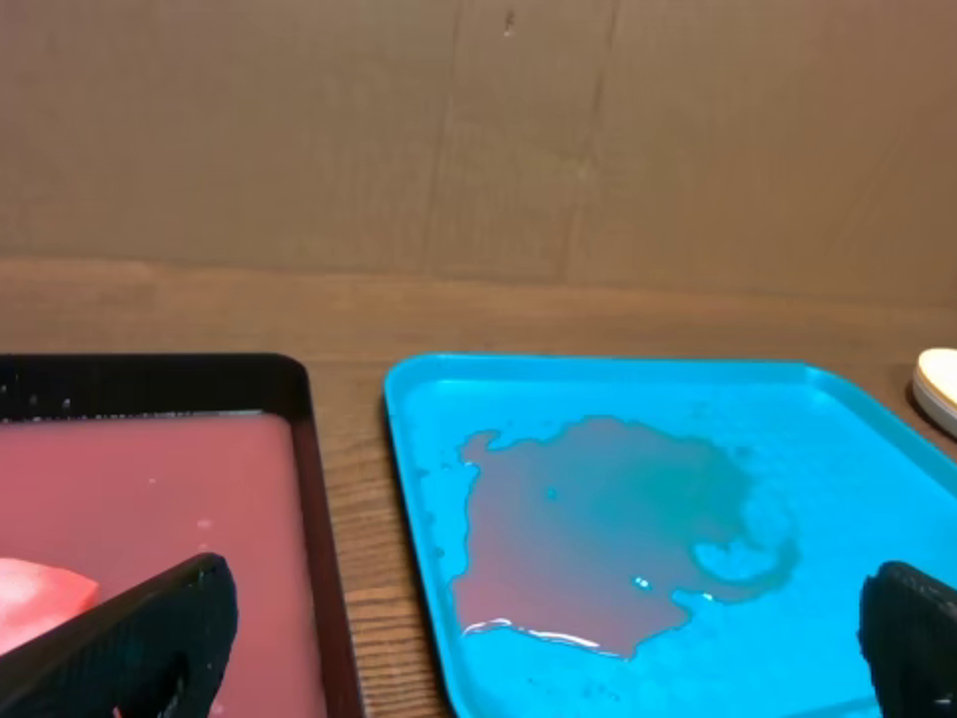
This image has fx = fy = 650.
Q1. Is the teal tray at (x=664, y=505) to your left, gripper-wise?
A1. no

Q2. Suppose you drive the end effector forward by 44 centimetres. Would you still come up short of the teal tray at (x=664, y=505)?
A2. no

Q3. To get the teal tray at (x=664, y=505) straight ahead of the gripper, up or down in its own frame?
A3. down

